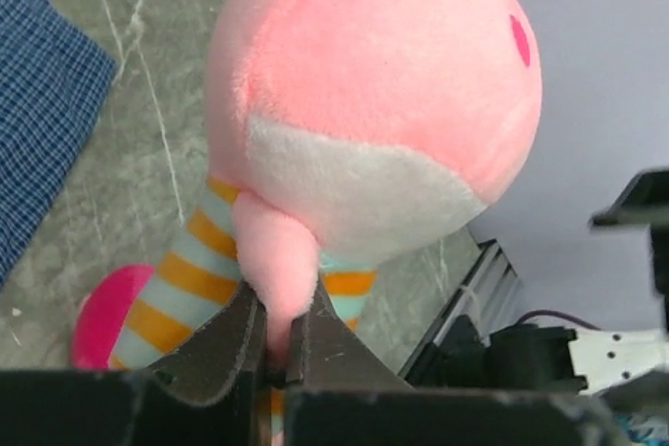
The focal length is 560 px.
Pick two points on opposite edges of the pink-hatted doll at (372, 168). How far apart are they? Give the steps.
Actual span ≈ 6.9 cm
Edges: (205, 93), (474, 215)
Apparent span = √((474 - 205)² + (215 - 93)²) = 295 px
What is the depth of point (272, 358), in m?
0.085
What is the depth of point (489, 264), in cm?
82.2
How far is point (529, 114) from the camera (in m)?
0.126
